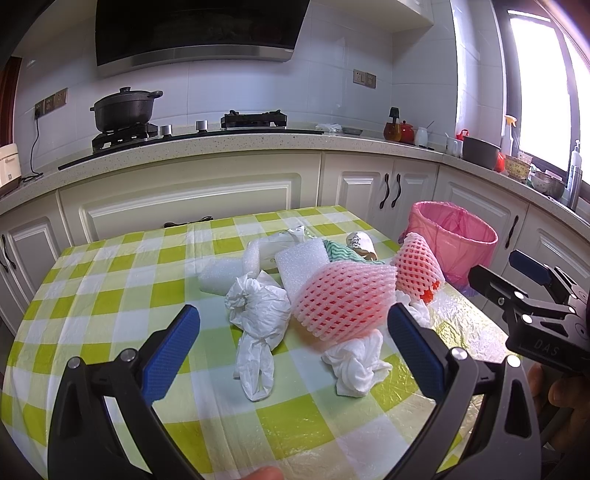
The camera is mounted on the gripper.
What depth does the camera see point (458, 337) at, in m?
I'd say 0.239 metres.

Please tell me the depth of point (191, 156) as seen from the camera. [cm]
Roughly 46.0 centimetres from the viewpoint.

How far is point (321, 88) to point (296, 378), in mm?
Around 1268 millimetres, point to point.

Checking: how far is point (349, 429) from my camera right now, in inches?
It's 6.1 inches away.

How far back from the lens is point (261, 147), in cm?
49.5 centimetres.

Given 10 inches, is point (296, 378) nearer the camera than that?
Yes.

